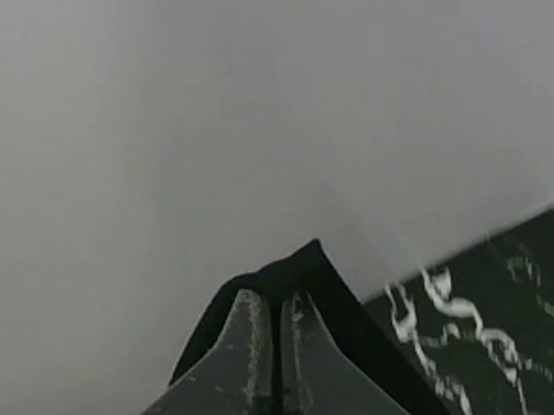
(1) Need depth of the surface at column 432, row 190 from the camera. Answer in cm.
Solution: Maybe 56 centimetres.
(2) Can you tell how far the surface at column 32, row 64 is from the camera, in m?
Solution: 0.39 metres from the camera.
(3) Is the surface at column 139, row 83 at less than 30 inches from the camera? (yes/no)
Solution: Yes.
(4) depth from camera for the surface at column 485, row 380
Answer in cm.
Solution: 55 centimetres.
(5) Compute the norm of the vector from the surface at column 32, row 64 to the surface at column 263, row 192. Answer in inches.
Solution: Around 7 inches.
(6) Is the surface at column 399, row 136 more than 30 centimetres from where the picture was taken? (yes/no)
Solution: Yes.
